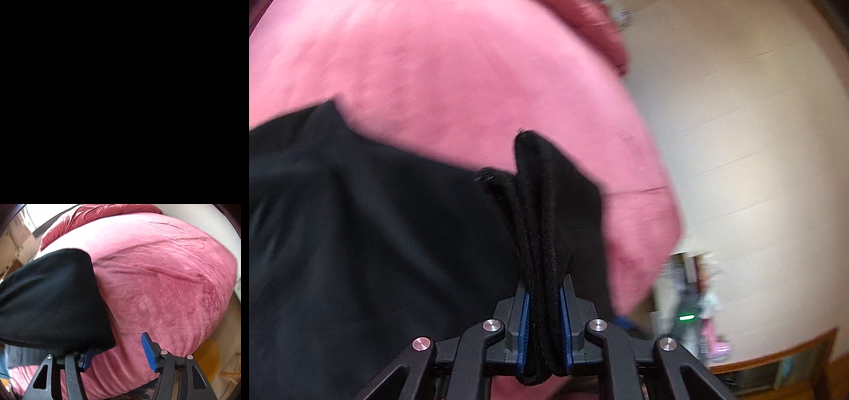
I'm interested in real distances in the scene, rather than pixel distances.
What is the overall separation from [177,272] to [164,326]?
139mm

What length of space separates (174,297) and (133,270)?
10.2cm

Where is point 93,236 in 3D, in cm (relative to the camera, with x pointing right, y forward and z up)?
(-10.6, 28.8, 30.1)

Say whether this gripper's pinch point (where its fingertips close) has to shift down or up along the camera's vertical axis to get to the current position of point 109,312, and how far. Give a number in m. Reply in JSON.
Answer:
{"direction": "up", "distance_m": 0.031}

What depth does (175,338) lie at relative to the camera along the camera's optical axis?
13.0 centimetres

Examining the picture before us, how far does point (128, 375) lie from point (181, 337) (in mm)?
108

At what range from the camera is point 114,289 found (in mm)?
174

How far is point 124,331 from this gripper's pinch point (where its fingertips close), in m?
0.020

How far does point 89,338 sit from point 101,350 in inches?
1.03

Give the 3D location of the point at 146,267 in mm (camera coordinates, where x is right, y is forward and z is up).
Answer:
(61, 187, 92)

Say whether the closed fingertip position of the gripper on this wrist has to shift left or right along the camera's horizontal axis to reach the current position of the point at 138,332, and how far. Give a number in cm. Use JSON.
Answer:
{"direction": "right", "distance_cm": 3.1}

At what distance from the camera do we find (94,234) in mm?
305

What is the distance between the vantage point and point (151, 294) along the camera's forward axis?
16.5 cm

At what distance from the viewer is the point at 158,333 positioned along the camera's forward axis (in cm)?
13.8

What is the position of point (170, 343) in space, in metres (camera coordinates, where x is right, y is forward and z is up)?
(0.086, 0.128, -0.057)

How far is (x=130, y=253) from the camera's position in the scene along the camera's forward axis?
20.4cm

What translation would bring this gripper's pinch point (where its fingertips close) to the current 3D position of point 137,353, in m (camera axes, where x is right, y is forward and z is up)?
(0.028, 0.003, -0.033)

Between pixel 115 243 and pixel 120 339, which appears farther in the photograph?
pixel 115 243

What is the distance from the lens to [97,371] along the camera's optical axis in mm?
126

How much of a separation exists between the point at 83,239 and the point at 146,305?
0.383 metres

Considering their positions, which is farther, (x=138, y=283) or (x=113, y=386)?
(x=138, y=283)

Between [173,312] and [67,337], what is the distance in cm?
16.5

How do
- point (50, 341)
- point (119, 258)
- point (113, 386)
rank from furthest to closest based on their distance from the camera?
point (119, 258), point (113, 386), point (50, 341)

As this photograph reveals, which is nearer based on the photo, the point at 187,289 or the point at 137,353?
the point at 137,353

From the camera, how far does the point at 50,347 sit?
7.1 cm

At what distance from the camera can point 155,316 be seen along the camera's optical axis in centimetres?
14.9

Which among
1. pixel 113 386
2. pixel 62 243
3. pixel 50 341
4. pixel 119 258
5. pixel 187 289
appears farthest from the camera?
pixel 62 243
